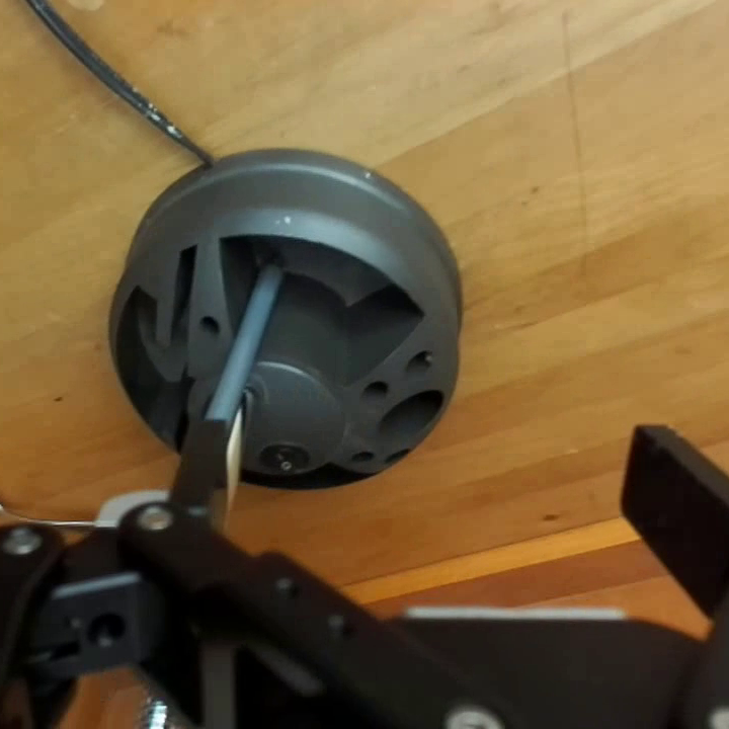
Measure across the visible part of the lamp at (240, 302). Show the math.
Actual size ≈ 15.2 cm
Edges: (124, 265), (456, 373)
Size in pixels = √((456 - 124)² + (373 - 265)²) = 349 px
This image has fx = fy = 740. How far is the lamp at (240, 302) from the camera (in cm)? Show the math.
Depth = focal length × actual size / size in pixels = 740 × 15.2 / 349 = 32.2 cm
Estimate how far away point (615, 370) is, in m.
0.39
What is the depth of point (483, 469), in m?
0.45
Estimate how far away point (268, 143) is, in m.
0.33
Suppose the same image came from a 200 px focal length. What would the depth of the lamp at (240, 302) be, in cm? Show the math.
Depth = focal length × actual size / size in pixels = 200 × 15.2 / 349 = 8.7 cm
